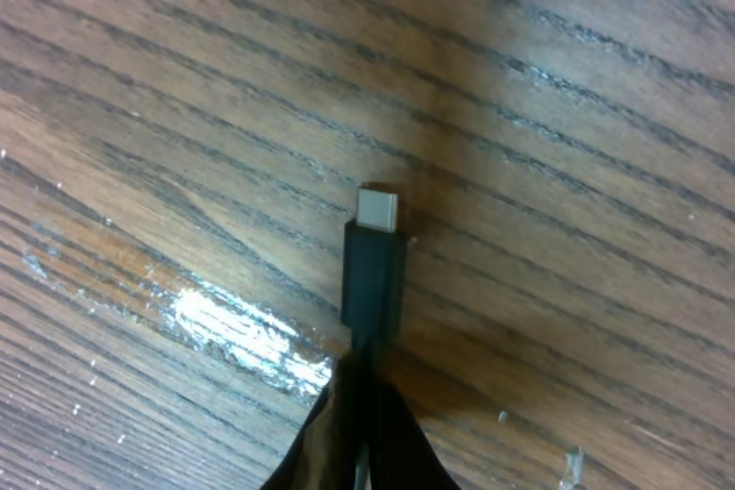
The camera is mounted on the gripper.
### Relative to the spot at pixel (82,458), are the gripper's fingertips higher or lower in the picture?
The gripper's fingertips are higher in the picture.

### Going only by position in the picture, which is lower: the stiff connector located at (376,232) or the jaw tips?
In the picture, the jaw tips appear lower than the stiff connector located at (376,232).

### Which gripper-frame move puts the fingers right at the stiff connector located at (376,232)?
0.0 inches to the right, 1.5 inches up and 0.2 inches forward, gripper frame.

